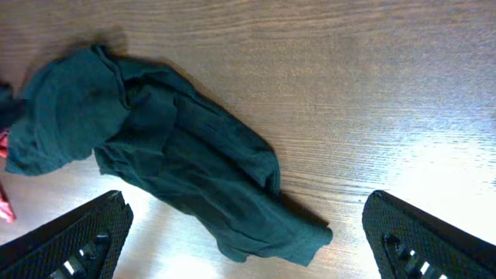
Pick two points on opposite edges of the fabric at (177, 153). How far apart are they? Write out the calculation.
Actual span: about 33.7 cm
Edge pixels: (24, 93), (278, 194)
Span in pixels = sqrt((278 - 24)^2 + (194 - 93)^2) = 273 px
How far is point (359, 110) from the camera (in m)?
0.231
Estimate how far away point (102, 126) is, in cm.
29.2
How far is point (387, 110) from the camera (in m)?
0.223
